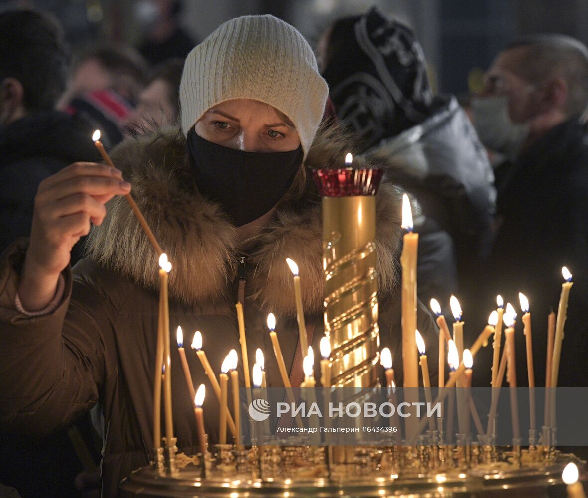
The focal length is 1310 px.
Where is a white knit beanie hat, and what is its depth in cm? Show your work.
Position in the image: (255, 72)
Edges: (185, 62), (325, 83)
Span in the image = sqrt((325 - 185)^2 + (83 - 62)^2) = 142 px
Actual span ≈ 21.0 cm
Depth = focal length * actual span / span in the image = 1310 * 21.0 / 142 = 193.7 cm
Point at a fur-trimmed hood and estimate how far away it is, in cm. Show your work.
Position in the image: (218, 236)
Edges: (93, 227), (399, 246)
Span in the image = sqrt((399 - 93)^2 + (246 - 227)^2) = 307 px
Actual span ≈ 45.2 cm
Depth = focal length * actual span / span in the image = 1310 * 45.2 / 307 = 192.9 cm
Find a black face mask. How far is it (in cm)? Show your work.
Position in the image: (241, 177)
Edges: (190, 165), (290, 186)
Span in the image = sqrt((290 - 190)^2 + (186 - 165)^2) = 102 px
Actual span ≈ 15.2 cm
Depth = focal length * actual span / span in the image = 1310 * 15.2 / 102 = 195.2 cm
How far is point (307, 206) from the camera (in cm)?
199.5
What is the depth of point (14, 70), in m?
2.688
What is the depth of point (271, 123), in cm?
192.9
